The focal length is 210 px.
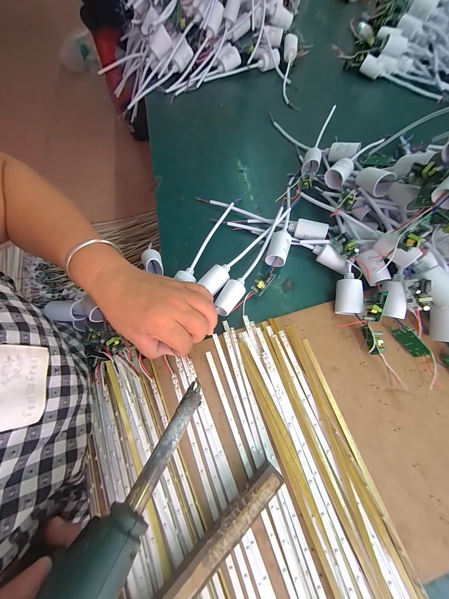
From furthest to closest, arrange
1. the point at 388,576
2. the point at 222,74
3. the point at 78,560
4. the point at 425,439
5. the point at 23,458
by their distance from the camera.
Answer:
the point at 222,74
the point at 425,439
the point at 388,576
the point at 23,458
the point at 78,560

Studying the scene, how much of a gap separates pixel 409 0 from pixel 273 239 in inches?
24.10

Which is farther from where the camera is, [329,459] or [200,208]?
[200,208]

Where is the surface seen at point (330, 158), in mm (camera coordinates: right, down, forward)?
(184, -246, 360)

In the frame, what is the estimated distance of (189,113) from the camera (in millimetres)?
430

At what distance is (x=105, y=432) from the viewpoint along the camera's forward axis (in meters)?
0.220

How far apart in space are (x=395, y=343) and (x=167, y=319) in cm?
27.6

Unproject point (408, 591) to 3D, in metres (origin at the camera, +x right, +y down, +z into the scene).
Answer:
(0.157, 0.249, 0.176)

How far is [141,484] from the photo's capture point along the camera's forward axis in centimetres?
14.2

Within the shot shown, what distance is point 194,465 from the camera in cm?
21.3

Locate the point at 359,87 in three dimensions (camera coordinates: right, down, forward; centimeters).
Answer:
(31.7, -49.8, 48.6)

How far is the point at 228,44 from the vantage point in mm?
459

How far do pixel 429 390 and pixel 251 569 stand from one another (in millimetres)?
257

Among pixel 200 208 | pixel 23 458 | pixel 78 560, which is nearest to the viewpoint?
pixel 78 560

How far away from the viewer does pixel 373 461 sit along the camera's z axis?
212 mm

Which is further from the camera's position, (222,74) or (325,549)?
(222,74)

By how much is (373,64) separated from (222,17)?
331 millimetres

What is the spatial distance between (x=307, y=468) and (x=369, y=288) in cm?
22.8

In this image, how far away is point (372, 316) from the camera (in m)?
0.239

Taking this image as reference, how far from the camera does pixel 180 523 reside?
19.3 cm

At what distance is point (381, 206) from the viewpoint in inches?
10.85

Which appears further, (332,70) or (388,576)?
(332,70)

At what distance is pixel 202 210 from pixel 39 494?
1.151 ft
